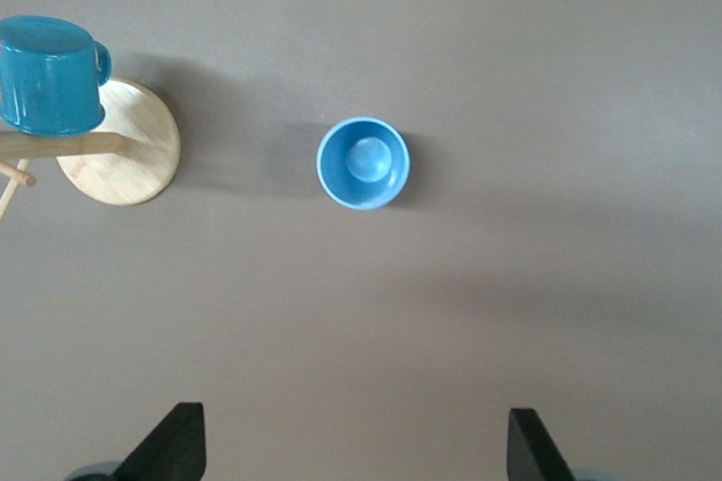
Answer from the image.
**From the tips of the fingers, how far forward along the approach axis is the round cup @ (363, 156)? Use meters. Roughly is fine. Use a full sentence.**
Moving straight along its axis, the tool tip reaches the level of the round cup @ (363, 156) after 0.39 meters.

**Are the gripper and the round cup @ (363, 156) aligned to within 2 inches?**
No.

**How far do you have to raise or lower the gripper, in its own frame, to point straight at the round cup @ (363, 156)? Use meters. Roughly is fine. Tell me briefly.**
It's 0.12 meters up.

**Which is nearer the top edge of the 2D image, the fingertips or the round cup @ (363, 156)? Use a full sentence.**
The round cup @ (363, 156) is closer to the top edge than the fingertips.

